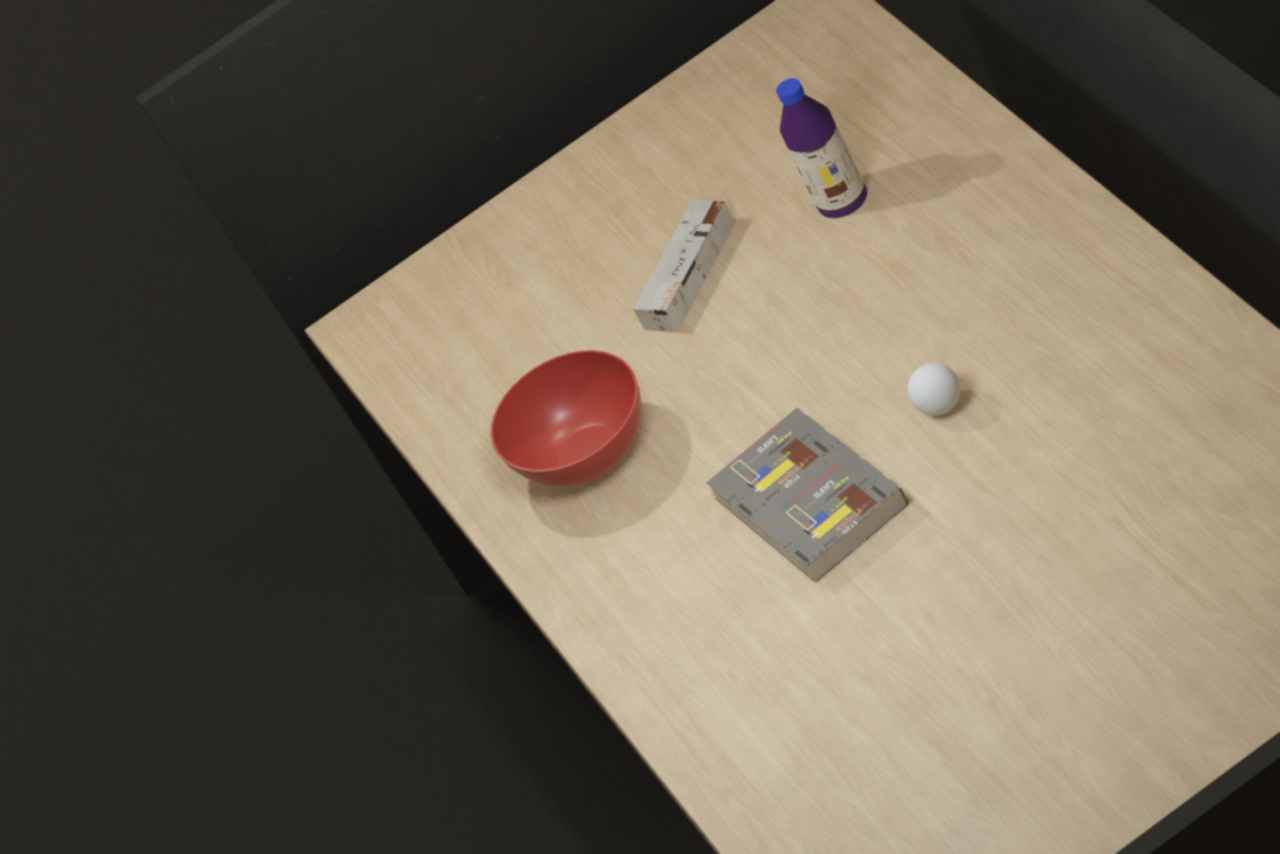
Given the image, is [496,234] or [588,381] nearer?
[588,381]

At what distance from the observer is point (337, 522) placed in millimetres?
4873

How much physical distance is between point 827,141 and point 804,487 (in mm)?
458

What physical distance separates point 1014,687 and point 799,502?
0.365 m

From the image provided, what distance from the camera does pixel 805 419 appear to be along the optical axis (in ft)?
12.230

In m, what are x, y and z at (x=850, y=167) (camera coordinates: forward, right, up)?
(3.937, 0.244, 0.300)

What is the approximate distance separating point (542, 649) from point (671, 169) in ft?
2.466

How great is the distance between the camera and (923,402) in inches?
144.19

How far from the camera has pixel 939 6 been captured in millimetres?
5123

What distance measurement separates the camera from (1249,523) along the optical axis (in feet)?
11.244

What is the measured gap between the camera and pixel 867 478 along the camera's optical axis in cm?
363.2

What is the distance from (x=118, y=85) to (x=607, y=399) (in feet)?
7.193

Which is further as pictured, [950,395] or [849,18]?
[849,18]

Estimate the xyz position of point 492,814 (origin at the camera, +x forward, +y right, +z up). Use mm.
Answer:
(4387, -190, -500)

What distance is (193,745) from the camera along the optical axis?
4683 mm

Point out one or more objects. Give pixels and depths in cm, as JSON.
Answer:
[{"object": "bowl", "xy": [568, 418], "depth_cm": 390.1}, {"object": "bottle", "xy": [819, 152], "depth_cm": 389.7}]

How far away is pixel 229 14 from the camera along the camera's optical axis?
5.840 metres

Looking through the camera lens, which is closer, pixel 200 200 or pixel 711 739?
pixel 711 739
